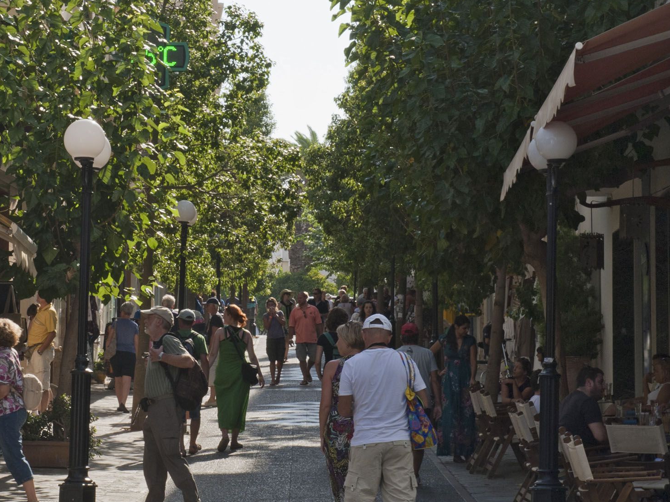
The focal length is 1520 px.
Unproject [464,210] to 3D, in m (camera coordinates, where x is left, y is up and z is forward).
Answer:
(-1.43, 0.45, 16.95)

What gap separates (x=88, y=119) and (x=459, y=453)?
29.2 ft

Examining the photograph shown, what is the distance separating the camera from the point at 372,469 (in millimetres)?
10459

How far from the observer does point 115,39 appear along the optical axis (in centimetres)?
1870

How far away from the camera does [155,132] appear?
62.2 ft

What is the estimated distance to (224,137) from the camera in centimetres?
3666

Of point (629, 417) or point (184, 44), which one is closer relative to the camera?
point (629, 417)

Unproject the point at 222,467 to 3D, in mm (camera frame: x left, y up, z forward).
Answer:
(1309, -2523, 17838)

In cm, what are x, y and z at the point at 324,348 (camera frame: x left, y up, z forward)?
(20, -171, 2695)

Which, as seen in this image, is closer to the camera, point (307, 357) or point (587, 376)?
point (587, 376)

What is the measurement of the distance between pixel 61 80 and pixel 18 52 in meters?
0.63

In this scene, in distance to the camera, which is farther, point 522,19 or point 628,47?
point 522,19

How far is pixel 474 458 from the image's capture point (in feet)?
62.2

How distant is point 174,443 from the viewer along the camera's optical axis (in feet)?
42.1

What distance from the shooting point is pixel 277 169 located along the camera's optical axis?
38307 mm

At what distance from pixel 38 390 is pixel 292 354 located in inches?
1484

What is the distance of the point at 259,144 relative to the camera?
38.5 metres

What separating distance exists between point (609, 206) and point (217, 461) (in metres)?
5.93

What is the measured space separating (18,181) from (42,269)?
114cm

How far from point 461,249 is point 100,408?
8690mm

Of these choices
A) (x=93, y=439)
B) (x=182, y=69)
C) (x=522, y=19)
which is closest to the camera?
(x=522, y=19)

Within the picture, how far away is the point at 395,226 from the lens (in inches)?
1543

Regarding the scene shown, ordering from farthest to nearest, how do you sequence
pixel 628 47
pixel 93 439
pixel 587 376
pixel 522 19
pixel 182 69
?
pixel 182 69
pixel 93 439
pixel 522 19
pixel 587 376
pixel 628 47
